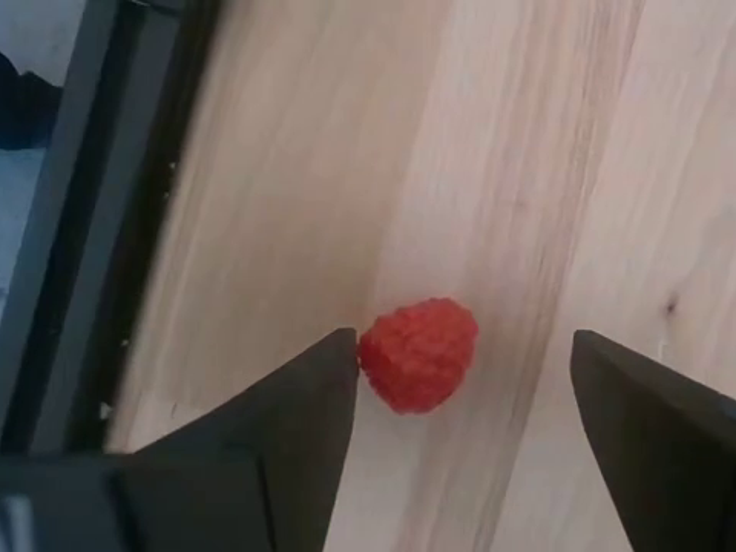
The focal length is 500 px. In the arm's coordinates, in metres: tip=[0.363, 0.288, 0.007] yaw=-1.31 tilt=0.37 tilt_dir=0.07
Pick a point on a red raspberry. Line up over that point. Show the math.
Red raspberry: pixel (419, 353)
Going straight down, the gripper lands at: (472, 355)
Gap right in the image ≈ -0.012 m
Gap up in the image ≈ 0.001 m
Image right, in the arm's axes = (cos(yaw), sin(yaw)) = (cos(-1.31), sin(-1.31)) = (0.258, -0.966)
Image up, in the arm's axes = (-sin(yaw), cos(yaw)) = (0.966, 0.258)
Move = gap right × image right + gap up × image up = -0.012 × (0.258, -0.966) + 0.001 × (0.966, 0.258) = (-0.002, 0.012) m
New position = tip + move = (0.363, 0.288) + (-0.002, 0.012) = (0.361, 0.300) m
Length of the move = √((-0.002)² + 0.012²) = 0.012 m
Lined up already (within 0.02 m)? 0.012 < 0.02, so yes
